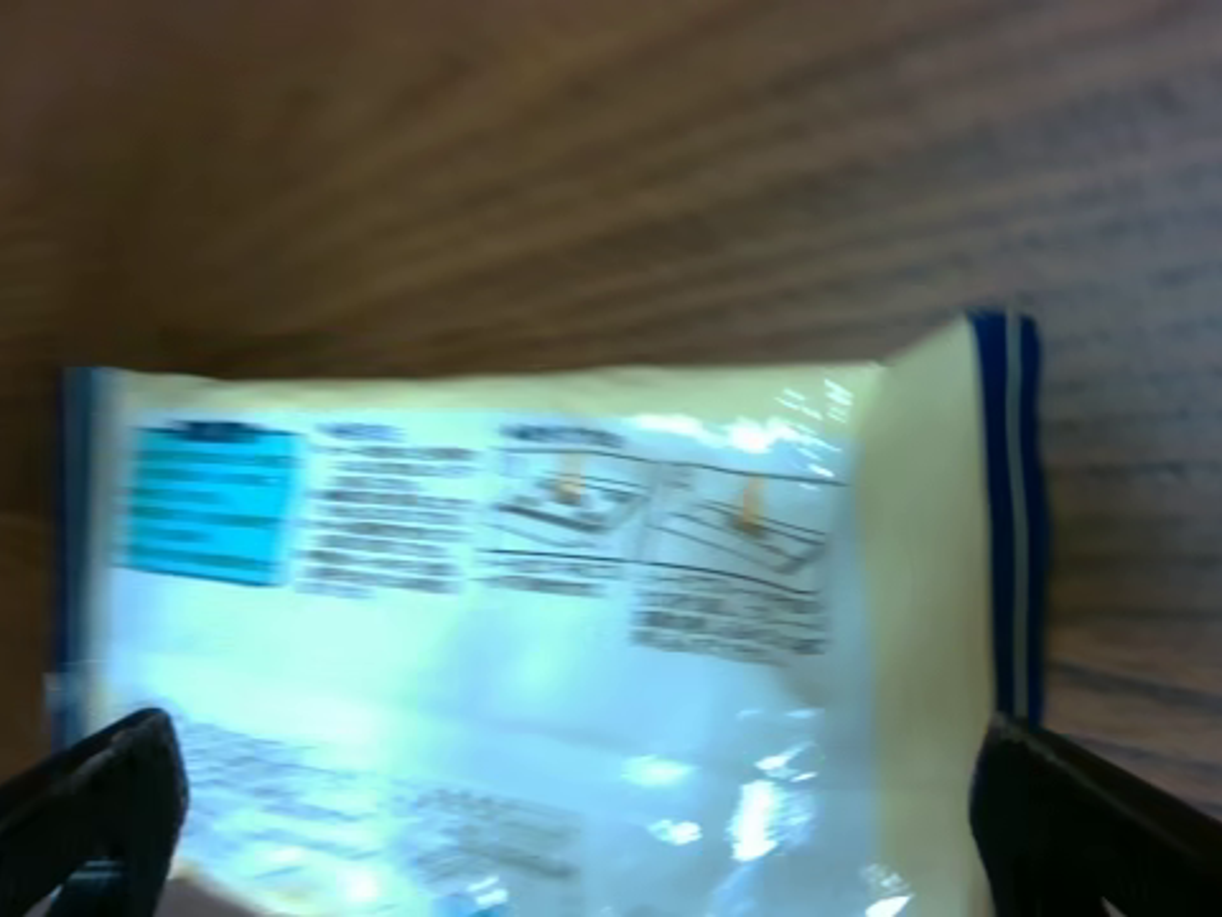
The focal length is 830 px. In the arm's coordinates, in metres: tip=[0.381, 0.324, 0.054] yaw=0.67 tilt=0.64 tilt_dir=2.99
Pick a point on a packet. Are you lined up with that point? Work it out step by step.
Packet: at (571, 632)
Going straight down, the gripper lands at: (712, 667)
Offset right in the image ≈ -0.025 m
Offset up in the image ≈ 0.004 m
Image right, in the arm's axes = (cos(yaw), sin(yaw)) = (cos(0.67), sin(0.67)) = (0.784, 0.621)
Image up, in the arm's axes = (-sin(yaw), cos(yaw)) = (-0.621, 0.784)
Move = offset right · image right + offset up · image up = -0.025 · (0.784, 0.621) + 0.004 · (-0.621, 0.784) = (-0.022, -0.012) m
New position = tip + move = (0.381, 0.324) + (-0.022, -0.012) = (0.359, 0.312) m
Distance to move = √((-0.022)² + (-0.012)²) = 0.025 m
Lined up (within 0.02 m)? 0.025 ≥ 0.02, so no
